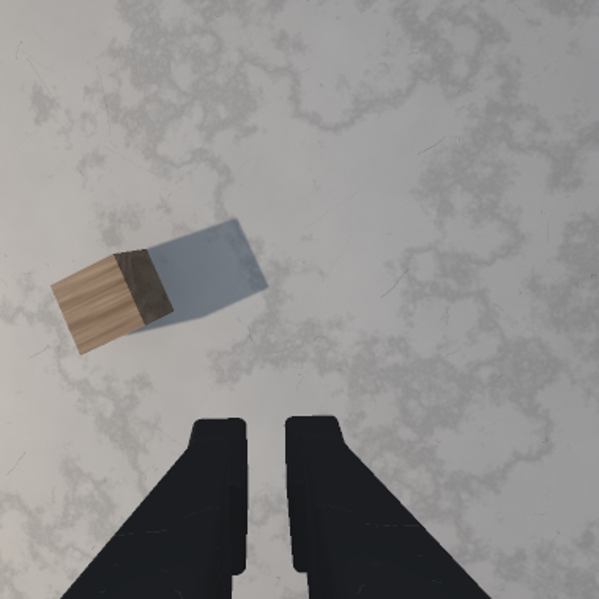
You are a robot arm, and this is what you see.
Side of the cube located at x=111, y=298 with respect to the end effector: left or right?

That's left.

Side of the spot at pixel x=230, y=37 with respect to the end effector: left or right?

That's left.

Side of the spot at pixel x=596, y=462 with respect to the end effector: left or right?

That's right.

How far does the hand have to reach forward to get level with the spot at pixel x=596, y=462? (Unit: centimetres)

The spot at pixel x=596, y=462 is 10.2 cm ahead.

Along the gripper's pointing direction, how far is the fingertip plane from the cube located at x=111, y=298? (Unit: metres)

That'd be 0.118 m.

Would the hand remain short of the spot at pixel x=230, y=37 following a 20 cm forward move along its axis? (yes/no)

No.

